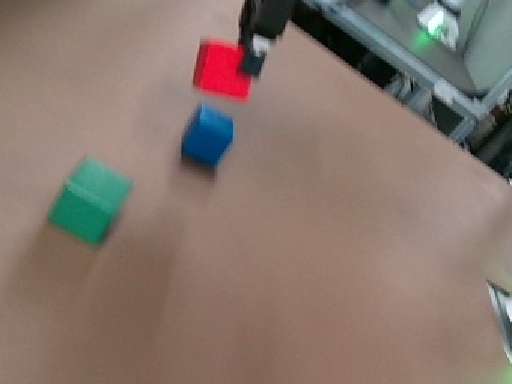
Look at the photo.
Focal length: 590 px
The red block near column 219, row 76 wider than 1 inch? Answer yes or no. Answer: yes
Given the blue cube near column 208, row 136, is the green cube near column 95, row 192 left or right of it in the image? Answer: left
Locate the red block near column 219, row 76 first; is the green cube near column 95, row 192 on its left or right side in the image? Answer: left
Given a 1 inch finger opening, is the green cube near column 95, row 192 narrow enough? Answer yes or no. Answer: no
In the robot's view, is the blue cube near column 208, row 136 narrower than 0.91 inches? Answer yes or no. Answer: no
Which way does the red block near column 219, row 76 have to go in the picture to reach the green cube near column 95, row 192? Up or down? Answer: down
